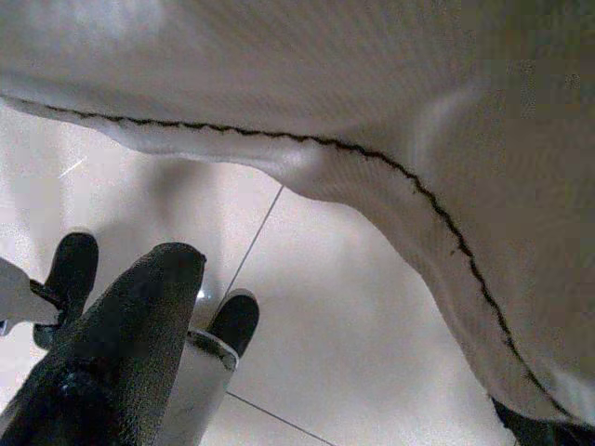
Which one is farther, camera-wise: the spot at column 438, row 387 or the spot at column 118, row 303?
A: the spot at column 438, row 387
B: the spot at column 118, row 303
A

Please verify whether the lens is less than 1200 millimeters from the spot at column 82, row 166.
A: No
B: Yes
B

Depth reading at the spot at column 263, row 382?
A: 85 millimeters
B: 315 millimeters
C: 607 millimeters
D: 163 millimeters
C

